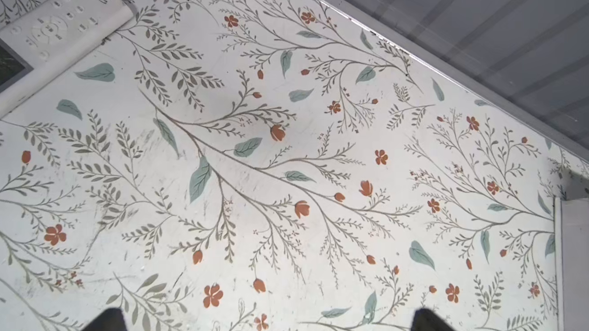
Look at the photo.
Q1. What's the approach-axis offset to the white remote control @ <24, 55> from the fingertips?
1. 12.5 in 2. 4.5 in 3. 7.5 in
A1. 3

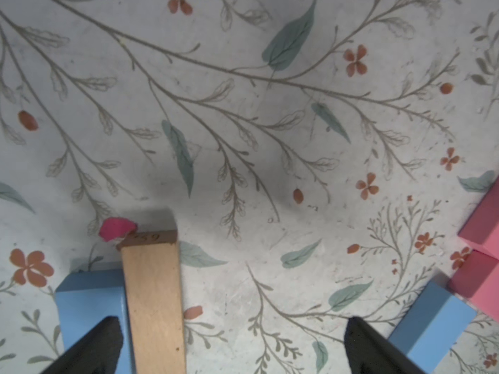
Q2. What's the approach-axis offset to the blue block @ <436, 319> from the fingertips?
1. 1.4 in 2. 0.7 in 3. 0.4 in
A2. 1

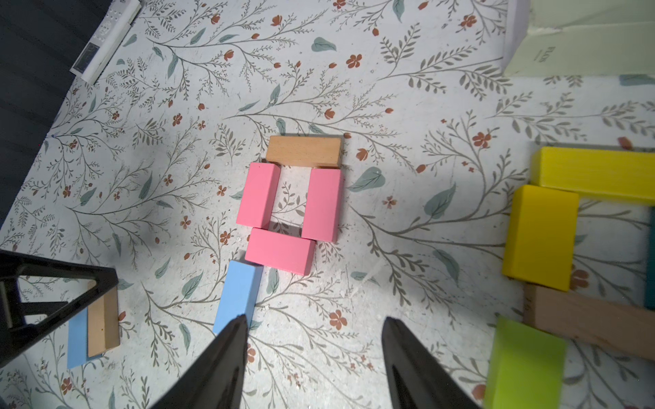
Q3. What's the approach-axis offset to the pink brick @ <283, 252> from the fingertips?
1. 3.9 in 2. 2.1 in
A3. 1

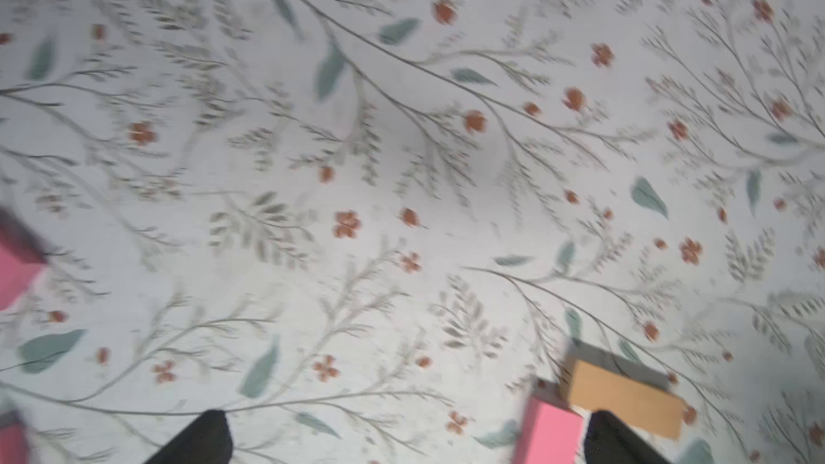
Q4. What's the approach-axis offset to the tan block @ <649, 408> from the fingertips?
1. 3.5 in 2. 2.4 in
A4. 1

